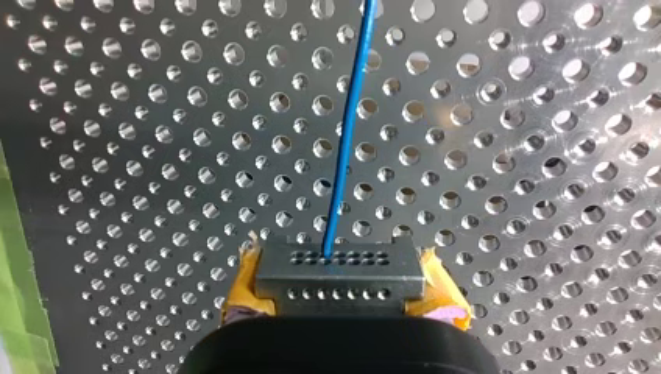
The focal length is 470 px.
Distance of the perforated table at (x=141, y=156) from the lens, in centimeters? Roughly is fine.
24 cm.
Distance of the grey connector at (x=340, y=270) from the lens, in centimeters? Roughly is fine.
12 cm.
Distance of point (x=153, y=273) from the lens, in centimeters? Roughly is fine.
27 cm.
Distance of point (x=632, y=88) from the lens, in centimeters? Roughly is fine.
18 cm.
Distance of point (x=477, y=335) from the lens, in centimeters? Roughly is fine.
24 cm.
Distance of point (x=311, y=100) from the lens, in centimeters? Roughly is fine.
21 cm.
